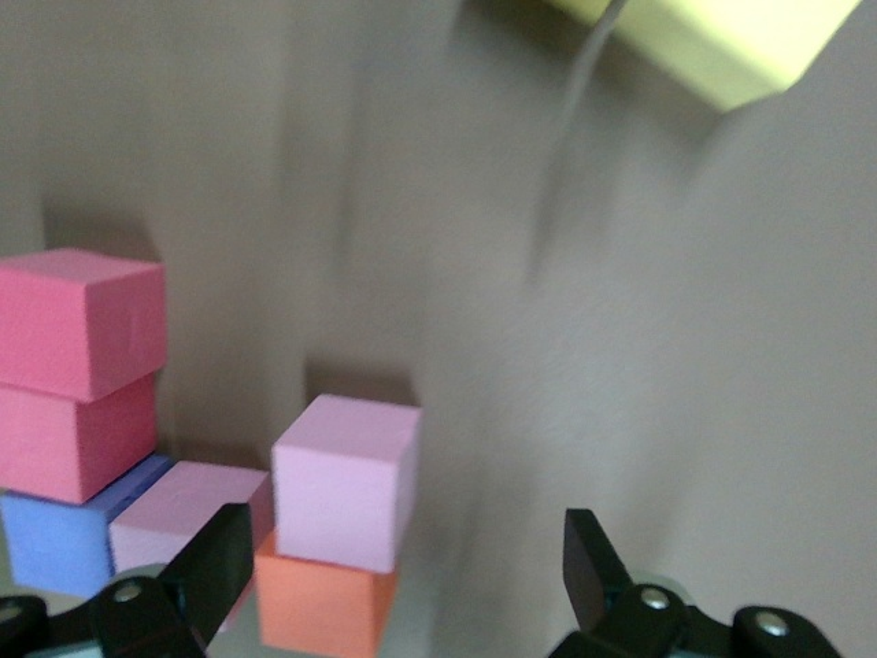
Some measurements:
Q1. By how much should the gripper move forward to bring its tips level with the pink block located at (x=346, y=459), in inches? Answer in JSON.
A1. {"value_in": 3.1}

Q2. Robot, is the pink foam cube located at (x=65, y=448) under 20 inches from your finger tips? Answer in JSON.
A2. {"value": true}

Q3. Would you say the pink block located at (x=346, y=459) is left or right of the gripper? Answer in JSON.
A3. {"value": "left"}

